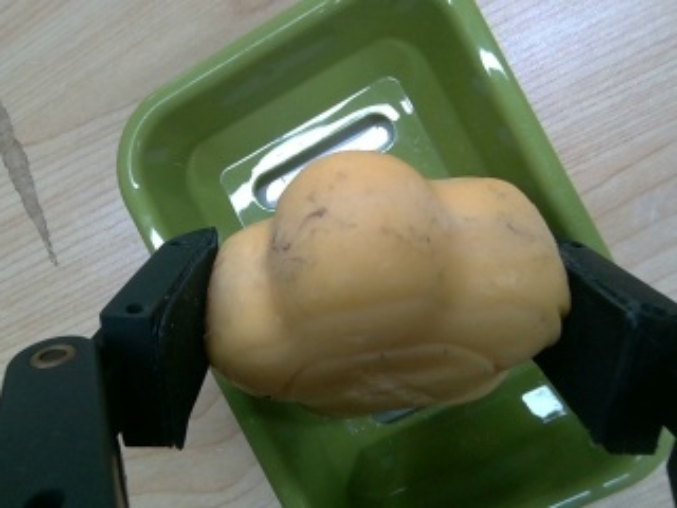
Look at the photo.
From the viewpoint of this photo, the green rectangular dish at pixel (x=159, y=136) is 11.1 cm away.
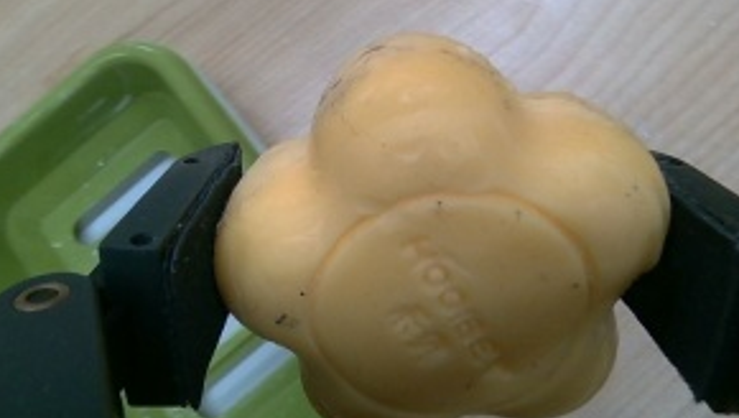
From the viewpoint of this photo, the green soap dish at pixel (x=85, y=184) is 18.5 cm away.
